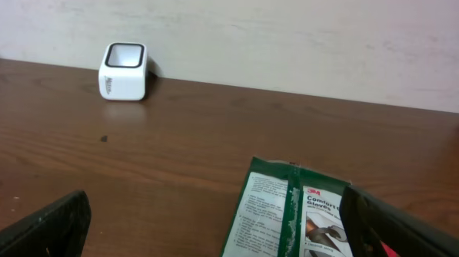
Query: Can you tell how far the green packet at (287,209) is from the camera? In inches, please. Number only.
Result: 11.2
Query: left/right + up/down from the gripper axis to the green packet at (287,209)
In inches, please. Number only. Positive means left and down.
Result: (-3.4, 5.6)
